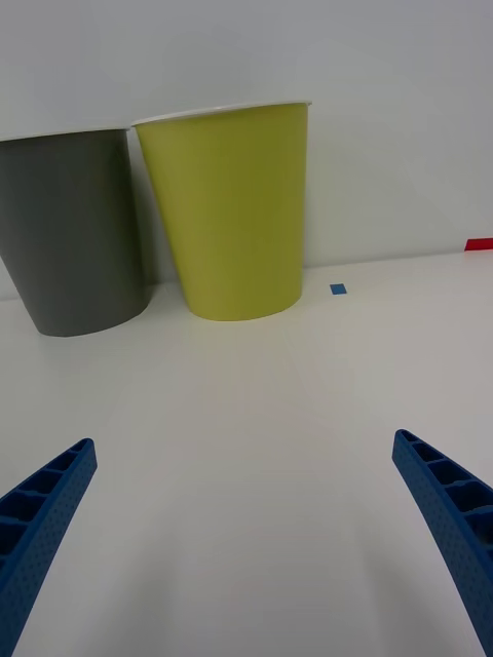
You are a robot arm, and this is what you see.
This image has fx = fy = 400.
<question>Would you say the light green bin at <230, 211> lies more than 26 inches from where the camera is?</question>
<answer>Nope</answer>
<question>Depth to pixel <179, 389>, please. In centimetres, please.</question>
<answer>37.1 centimetres</answer>
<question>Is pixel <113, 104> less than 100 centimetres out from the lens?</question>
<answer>Yep</answer>
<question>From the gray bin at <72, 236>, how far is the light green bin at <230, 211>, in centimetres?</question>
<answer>18.2 centimetres</answer>
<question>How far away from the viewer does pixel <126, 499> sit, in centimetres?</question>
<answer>26.0 centimetres</answer>
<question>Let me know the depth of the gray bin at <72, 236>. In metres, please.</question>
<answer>0.450 metres</answer>
